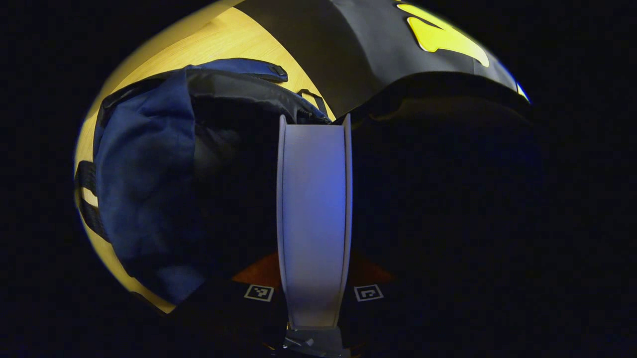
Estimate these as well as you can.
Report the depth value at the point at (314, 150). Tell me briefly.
3.4 in or so.
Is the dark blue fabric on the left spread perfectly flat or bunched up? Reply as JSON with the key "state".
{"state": "bunched up"}
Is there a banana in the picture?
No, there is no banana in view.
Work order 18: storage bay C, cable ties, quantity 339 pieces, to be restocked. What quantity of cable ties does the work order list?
The work order lists 339 pieces.
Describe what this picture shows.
A dim wide-angle view shows a pale upright object with raised side edges between two gripper fingers carrying square markers, with dark blue fabric on a yellowish wooden surface to the left.
